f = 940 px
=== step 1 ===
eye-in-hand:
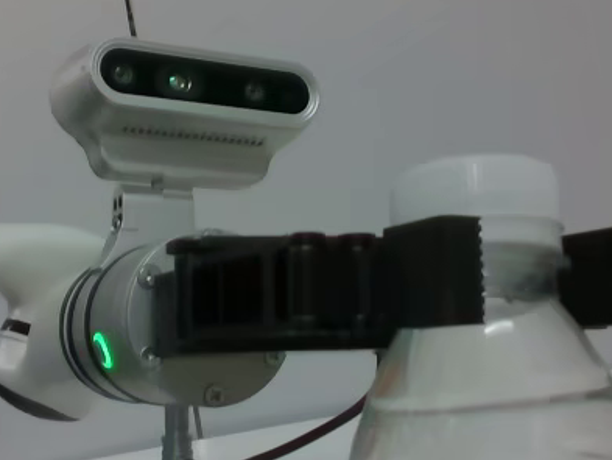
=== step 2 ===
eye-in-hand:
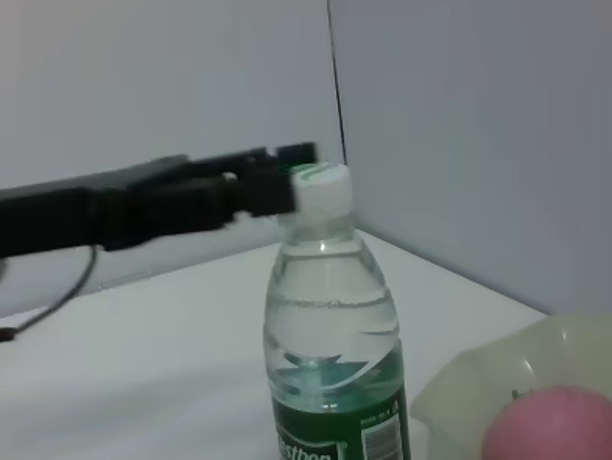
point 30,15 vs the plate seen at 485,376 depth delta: 248 mm.
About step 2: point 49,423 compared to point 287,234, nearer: Point 287,234.
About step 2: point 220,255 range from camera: 862 mm.
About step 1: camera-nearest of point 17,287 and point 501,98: Point 17,287.
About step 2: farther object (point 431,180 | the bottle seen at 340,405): Point 431,180.
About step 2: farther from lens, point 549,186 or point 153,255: Point 153,255.
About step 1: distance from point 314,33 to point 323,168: 102 mm.
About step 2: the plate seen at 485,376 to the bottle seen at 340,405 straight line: 117 mm.
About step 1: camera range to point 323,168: 738 mm.
